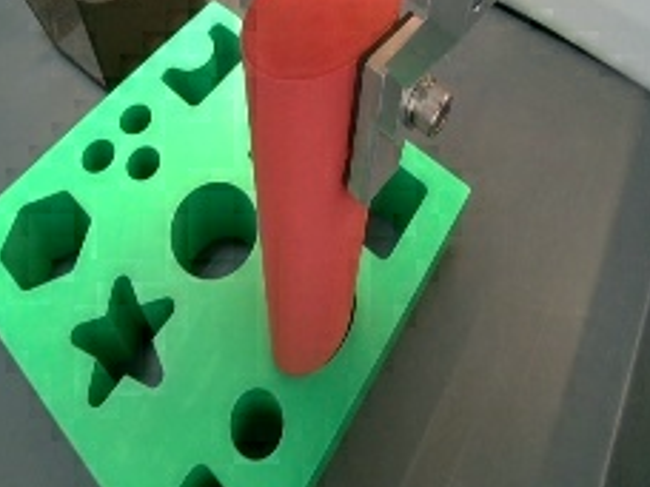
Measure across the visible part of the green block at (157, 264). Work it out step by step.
Physical size ≈ 23.2 cm
Opposite edges: (29, 171), (355, 410)
Size in the image = √((355 - 29)² + (410 - 171)²) = 404 px
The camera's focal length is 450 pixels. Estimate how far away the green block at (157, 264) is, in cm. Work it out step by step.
Depth = focal length × physical size / size in the image = 450 × 23.2 / 404 = 25.8 cm
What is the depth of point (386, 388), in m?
0.276
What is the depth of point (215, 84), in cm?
34.9
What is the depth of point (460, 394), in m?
0.274
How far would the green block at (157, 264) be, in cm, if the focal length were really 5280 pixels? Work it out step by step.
Depth = focal length × physical size / size in the image = 5280 × 23.2 / 404 = 303.2 cm
